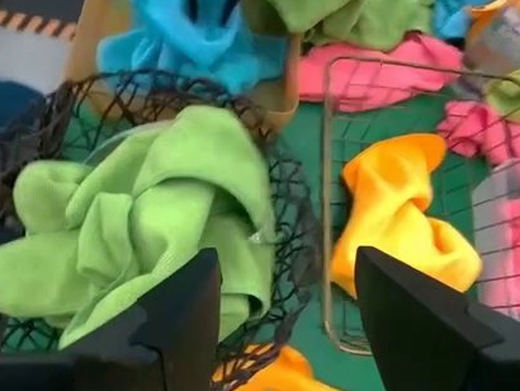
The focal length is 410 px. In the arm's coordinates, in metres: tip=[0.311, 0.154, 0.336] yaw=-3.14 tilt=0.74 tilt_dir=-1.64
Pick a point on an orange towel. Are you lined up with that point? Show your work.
Orange towel: at (384, 177)
Where the gripper would land if lowered straight down: (236, 337)
Error right in the image ~ 0.167 m
Error up in the image ~ 0.177 m
Image right, in the arm's axes = (cos(yaw), sin(yaw)) = (cos(-3.14), sin(-3.14)) = (-1.000, -0.002)
Image up, in the arm's axes = (-sin(yaw), cos(yaw)) = (0.002, -1.000)
Move = error right * image right + error up * image up = 0.167 * (-1.000, -0.002) + 0.177 * (0.002, -1.000) = (-0.167, -0.177) m
Goal = tip + move = (0.311, 0.154) + (-0.167, -0.177) = (0.144, -0.023) m
Length of the move = sqrt((-0.167)**2 + (-0.177)**2) = 0.243 m
Lined up (within 0.02 m)? 0.243 >= 0.02, so no
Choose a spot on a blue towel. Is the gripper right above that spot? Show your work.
Blue towel: at (202, 50)
Where the gripper would land if lowered straight down: (236, 337)
Error right in the image ~ -0.042 m
Error up in the image ~ 0.279 m
Image right, in the arm's axes = (cos(yaw), sin(yaw)) = (cos(-3.14), sin(-3.14)) = (-1.000, -0.002)
Image up, in the arm's axes = (-sin(yaw), cos(yaw)) = (0.002, -1.000)
Move = error right * image right + error up * image up = -0.042 * (-1.000, -0.002) + 0.279 * (0.002, -1.000) = (0.043, -0.279) m
Goal = tip + move = (0.311, 0.154) + (0.043, -0.279) = (0.354, -0.125) m
Length of the move = sqrt(0.043**2 + (-0.279)**2) = 0.282 m
Lined up (within 0.02 m)? 0.282 >= 0.02, so no
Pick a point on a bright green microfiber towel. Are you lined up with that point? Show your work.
Bright green microfiber towel: at (123, 216)
Where the gripper would land if lowered straight down: (236, 337)
Error right in the image ~ -0.091 m
Error up in the image ~ 0.083 m
Image right, in the arm's axes = (cos(yaw), sin(yaw)) = (cos(-3.14), sin(-3.14)) = (-1.000, -0.002)
Image up, in the arm's axes = (-sin(yaw), cos(yaw)) = (0.002, -1.000)
Move = error right * image right + error up * image up = -0.091 * (-1.000, -0.002) + 0.083 * (0.002, -1.000) = (0.091, -0.083) m
Goal = tip + move = (0.311, 0.154) + (0.091, -0.083) = (0.402, 0.071) m
Length of the move = sqrt(0.091**2 + (-0.083)**2) = 0.123 m
Lined up (within 0.02 m)? 0.123 >= 0.02, so no
